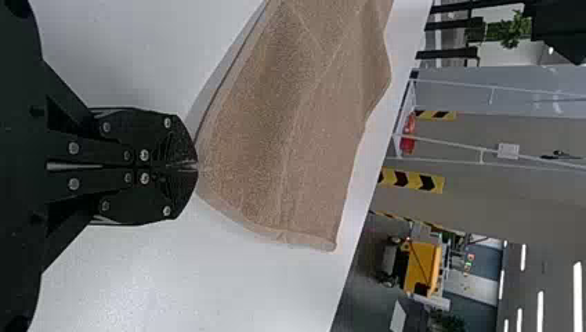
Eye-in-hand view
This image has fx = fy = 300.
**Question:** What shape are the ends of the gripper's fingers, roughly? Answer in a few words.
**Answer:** Tapered to a narrow tip

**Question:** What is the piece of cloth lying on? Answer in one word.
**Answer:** Table

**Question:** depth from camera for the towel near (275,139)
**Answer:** 1.0 feet

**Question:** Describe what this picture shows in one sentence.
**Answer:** A black gripper is at the edge of a brown cloth on a white surface, with an indoor space with black and yellow striped markings seen sideways in the background.

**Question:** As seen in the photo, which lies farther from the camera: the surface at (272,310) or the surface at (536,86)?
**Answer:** the surface at (536,86)

